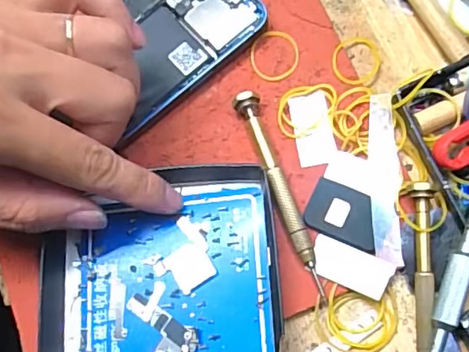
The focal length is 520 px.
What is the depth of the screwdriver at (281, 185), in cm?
25.3
